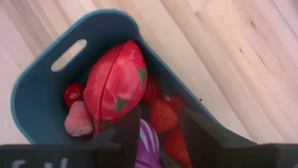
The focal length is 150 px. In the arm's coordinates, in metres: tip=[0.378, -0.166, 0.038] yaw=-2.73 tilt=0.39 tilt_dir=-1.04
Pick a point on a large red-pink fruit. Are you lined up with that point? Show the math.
Large red-pink fruit: at (117, 84)
Where the gripper would land: (161, 107)
Gap right in the picture ≈ -0.033 m
Gap up in the picture ≈ 0.020 m
Picture right, in the arm's axes = (cos(yaw), sin(yaw)) = (cos(-2.73), sin(-2.73)) = (-0.916, -0.400)
Picture up, in the arm's axes = (-sin(yaw), cos(yaw)) = (0.400, -0.916)
Move = gap right × picture right + gap up × picture up = -0.033 × (-0.916, -0.400) + 0.020 × (0.400, -0.916) = (0.038, -0.005) m
New position = tip + move = (0.378, -0.166) + (0.038, -0.005) = (0.416, -0.171) m
Distance to move = √(0.038² + (-0.005)²) = 0.038 m
Lined up (within 0.02 m)? 0.038 ≥ 0.02, so no
